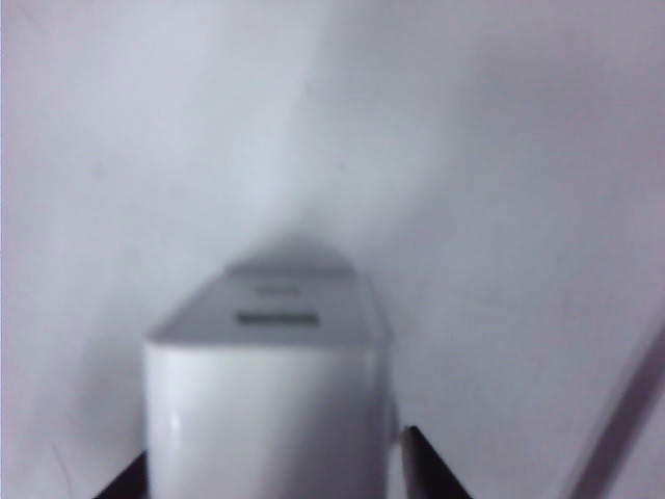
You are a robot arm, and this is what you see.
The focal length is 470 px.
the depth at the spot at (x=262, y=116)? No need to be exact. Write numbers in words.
ten centimetres
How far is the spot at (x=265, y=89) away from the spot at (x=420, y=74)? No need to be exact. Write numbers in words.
three centimetres
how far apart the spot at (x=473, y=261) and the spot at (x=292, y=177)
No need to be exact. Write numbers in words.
four centimetres
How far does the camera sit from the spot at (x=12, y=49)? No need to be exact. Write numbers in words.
nine centimetres
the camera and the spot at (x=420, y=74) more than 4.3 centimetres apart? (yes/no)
yes
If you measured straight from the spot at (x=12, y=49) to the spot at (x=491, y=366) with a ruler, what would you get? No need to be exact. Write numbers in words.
twelve centimetres
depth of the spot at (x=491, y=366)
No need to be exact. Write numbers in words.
eleven centimetres
